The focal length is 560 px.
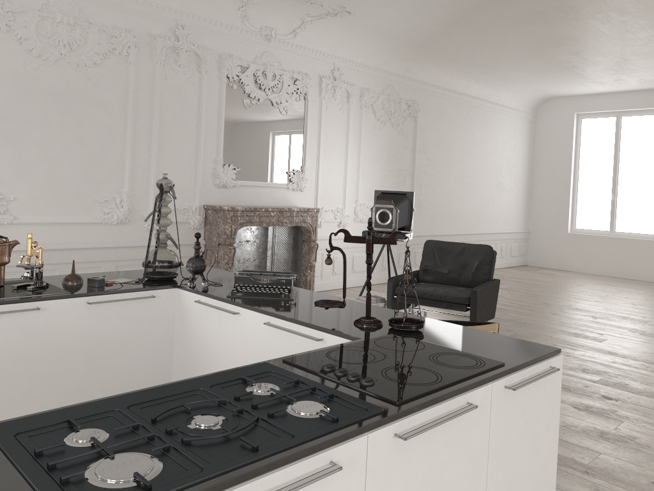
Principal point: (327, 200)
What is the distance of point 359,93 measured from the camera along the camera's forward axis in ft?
28.6

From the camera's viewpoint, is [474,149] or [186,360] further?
[474,149]

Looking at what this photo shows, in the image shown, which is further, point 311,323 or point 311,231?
point 311,231

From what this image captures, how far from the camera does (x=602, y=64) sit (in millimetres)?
9435

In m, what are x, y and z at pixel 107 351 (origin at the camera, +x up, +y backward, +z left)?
(-0.81, -3.05, 1.18)

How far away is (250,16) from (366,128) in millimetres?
2671

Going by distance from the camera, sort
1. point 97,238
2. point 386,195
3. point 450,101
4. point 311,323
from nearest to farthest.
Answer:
point 311,323, point 97,238, point 386,195, point 450,101

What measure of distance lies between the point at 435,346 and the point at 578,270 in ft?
36.8

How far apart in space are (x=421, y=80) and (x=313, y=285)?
4.30m

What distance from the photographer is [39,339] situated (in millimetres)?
2799

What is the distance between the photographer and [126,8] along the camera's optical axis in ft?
19.8

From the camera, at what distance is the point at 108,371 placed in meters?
3.06

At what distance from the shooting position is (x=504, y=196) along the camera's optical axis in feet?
39.7

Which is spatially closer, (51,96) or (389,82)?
(51,96)

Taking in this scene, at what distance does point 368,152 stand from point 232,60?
2.84 meters

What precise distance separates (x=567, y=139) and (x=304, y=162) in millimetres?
7236

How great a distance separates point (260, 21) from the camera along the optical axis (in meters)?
7.22

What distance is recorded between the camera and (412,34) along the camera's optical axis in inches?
324

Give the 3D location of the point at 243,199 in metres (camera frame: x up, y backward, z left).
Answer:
(0.01, -7.25, 1.08)

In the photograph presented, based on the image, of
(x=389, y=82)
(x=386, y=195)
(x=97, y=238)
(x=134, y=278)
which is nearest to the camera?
(x=134, y=278)

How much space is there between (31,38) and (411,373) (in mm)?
5153

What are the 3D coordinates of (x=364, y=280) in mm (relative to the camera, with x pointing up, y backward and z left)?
(-1269, -8961, -593)

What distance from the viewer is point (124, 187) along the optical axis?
6118 millimetres
